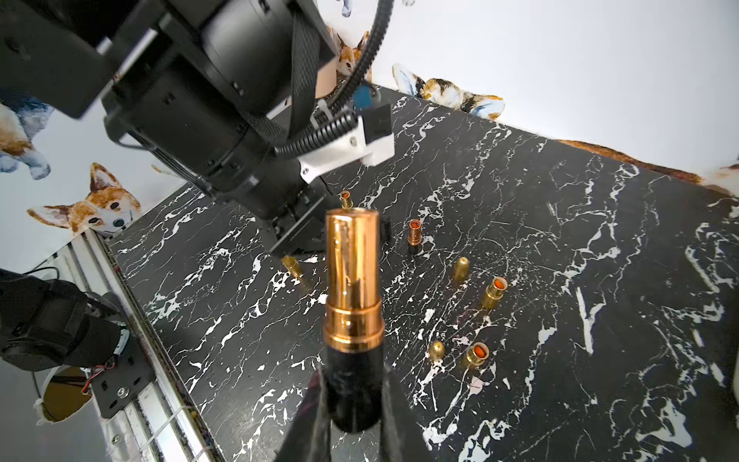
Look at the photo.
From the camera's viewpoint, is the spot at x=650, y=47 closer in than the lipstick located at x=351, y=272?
No

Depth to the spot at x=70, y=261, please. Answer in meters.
It's about 0.521 meters away.

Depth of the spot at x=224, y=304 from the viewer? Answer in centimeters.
Estimated at 41.6 centimeters.

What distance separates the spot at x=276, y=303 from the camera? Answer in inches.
Close to 15.9 inches.

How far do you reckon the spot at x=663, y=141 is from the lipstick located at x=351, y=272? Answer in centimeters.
I'd say 62.4 centimeters.

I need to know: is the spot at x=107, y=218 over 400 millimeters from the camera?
Yes

